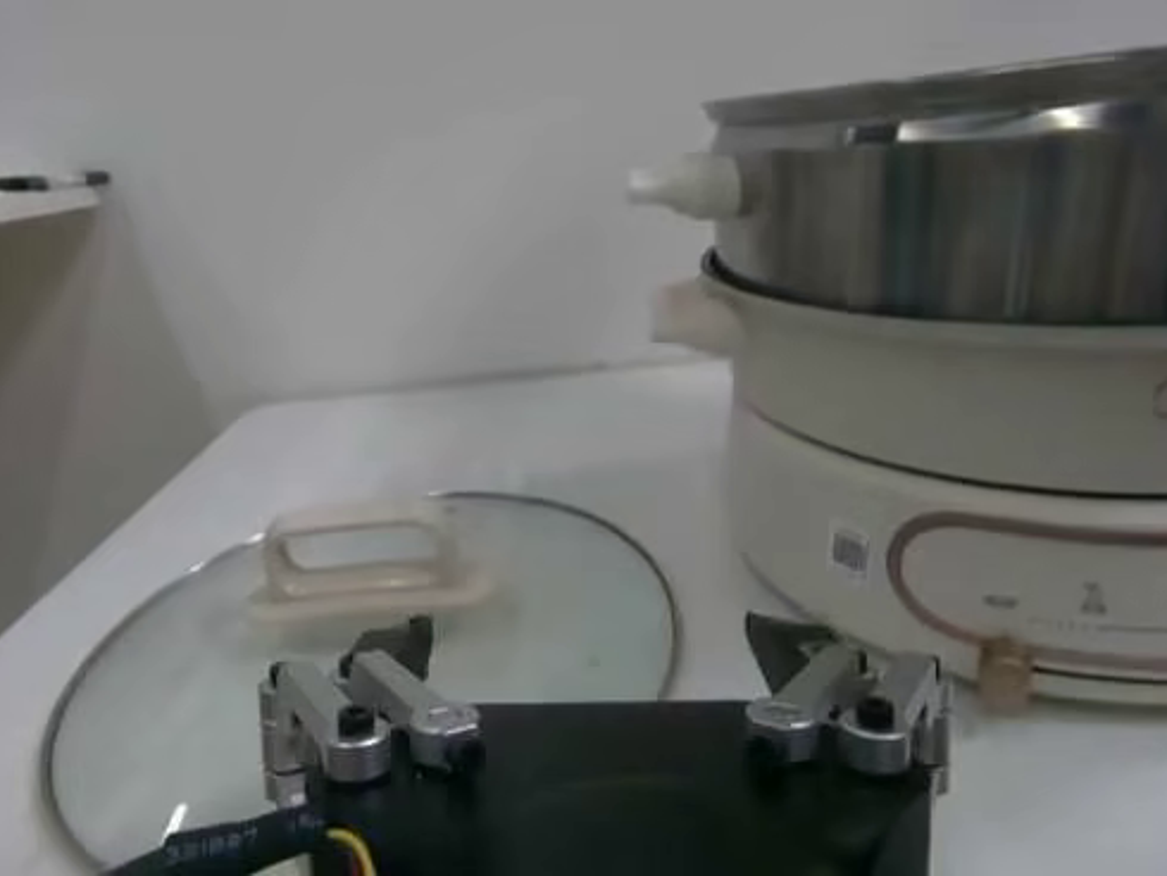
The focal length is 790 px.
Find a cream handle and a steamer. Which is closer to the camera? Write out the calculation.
Cream handle: pixel (367, 558), depth ~ 37.8 cm
Steamer: pixel (1022, 358), depth ~ 24.1 cm
Depths: 24.1 < 37.8
Closer: steamer
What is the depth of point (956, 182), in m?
0.236
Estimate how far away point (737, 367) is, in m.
0.359
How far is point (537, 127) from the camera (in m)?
0.649
